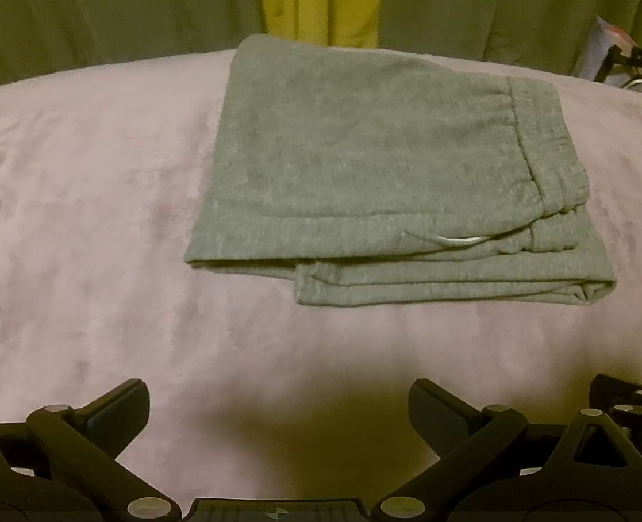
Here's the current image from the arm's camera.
Measured from the camera, the folded pants at column 365, row 169 is 0.329 meters away.
Measured from the camera, the spot at column 541, row 313 is 0.331 meters away.
The camera sees the spot at column 302, row 185 at a depth of 0.323 meters.
From where the picture was taken, the spot at column 324, row 360 is about 0.309 meters away.
Of the two, the spot at column 204, row 149 and the spot at column 350, row 488, the farther is the spot at column 204, row 149.
Given the spot at column 618, row 171 and the spot at column 230, row 394, the farther one from the lens is the spot at column 618, row 171.
